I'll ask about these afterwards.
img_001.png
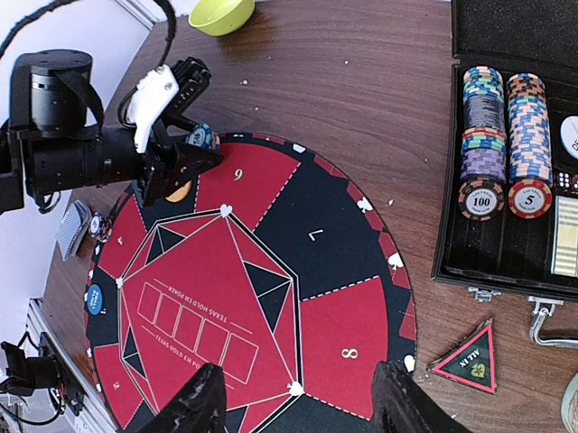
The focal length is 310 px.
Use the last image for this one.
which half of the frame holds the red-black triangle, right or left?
right
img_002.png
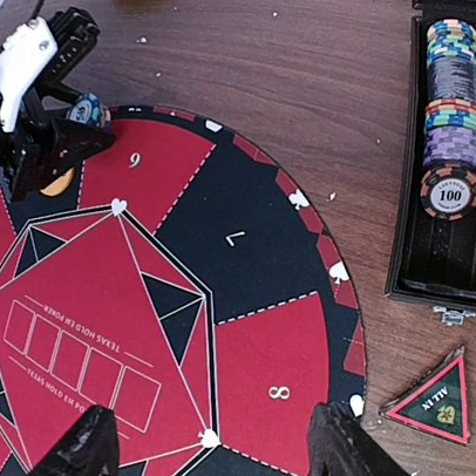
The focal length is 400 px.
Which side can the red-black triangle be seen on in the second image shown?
right
